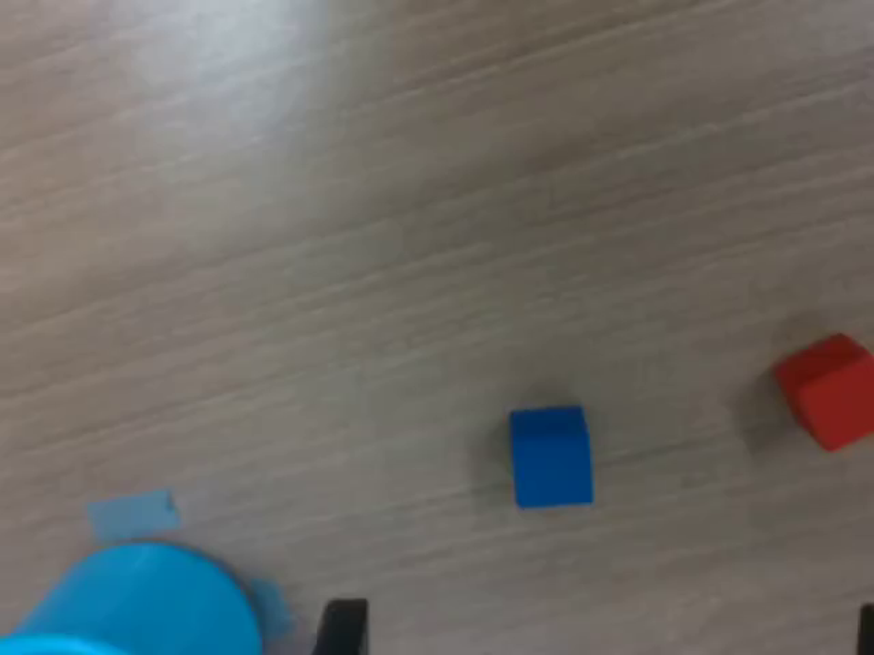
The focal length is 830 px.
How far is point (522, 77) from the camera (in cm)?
26.8
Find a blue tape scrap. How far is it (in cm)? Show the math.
Location: (133, 513)
Edges: (91, 524), (176, 509)
Span in the image = sqrt((176 - 91)**2 + (524 - 509)**2) = 86 px
Actual span ~ 3.3 cm
Distance = focal length * actual span / span in the image = 830 * 3.3 / 86 = 31.8 cm
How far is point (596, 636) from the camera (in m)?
0.318
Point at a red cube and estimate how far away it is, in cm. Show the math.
Location: (828, 390)
Edges: (811, 344), (860, 438)
Span in the image = sqrt((860 - 811)**2 + (438 - 344)**2) = 106 px
Actual span ~ 3.5 cm
Distance = focal length * actual span / span in the image = 830 * 3.5 / 106 = 27.4 cm
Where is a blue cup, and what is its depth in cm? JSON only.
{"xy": [137, 603], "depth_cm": 27.3}
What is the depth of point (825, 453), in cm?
29.5
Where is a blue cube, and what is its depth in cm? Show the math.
Location: (551, 457)
Edges: (510, 460), (592, 454)
Span in the image = sqrt((592 - 510)**2 + (460 - 454)**2) = 82 px
Actual span ~ 2.6 cm
Distance = focal length * actual span / span in the image = 830 * 2.6 / 82 = 26.3 cm
